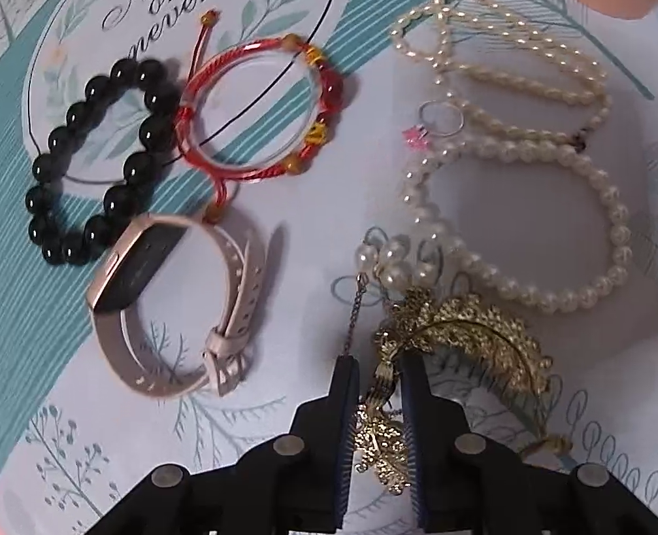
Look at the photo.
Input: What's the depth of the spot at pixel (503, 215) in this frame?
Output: 12.6 cm
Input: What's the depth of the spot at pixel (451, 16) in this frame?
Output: 13.2 cm
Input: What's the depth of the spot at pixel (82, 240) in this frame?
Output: 14.6 cm
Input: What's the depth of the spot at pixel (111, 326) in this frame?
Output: 14.0 cm
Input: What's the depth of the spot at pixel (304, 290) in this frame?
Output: 13.7 cm
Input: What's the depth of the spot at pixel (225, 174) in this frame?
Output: 13.9 cm
